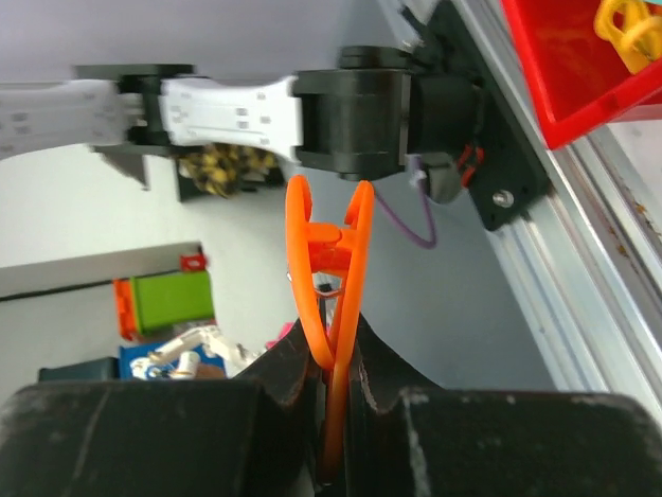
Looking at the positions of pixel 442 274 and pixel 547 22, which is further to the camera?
pixel 442 274

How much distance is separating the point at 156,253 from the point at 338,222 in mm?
1899

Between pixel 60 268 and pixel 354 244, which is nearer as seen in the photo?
pixel 354 244

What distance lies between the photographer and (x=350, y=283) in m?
0.098

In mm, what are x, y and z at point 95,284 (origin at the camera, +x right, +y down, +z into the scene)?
(-1343, 206, 2380)

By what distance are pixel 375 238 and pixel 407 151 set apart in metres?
0.262

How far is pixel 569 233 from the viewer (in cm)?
28.1

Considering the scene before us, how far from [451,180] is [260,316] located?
1.969 metres

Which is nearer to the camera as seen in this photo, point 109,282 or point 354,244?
point 354,244

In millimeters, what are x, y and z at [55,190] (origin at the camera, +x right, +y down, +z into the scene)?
(-1539, -325, 2336)

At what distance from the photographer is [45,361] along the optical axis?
84.36 inches

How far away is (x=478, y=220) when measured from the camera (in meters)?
0.367

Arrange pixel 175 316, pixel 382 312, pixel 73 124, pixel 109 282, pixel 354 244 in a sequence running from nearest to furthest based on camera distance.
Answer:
pixel 354 244
pixel 73 124
pixel 382 312
pixel 175 316
pixel 109 282

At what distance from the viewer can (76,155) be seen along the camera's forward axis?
2466 millimetres

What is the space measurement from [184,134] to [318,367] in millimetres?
363

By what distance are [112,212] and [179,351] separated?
1523mm

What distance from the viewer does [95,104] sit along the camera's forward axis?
0.393 meters

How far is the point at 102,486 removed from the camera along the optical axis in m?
0.029

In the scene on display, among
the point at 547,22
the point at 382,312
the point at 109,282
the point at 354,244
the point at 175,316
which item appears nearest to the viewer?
the point at 354,244

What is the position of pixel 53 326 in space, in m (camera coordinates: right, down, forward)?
(-1.494, 0.422, 2.235)

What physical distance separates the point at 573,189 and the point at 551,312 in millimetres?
91

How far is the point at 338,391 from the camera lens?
8.6cm

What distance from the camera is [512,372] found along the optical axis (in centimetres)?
35.3
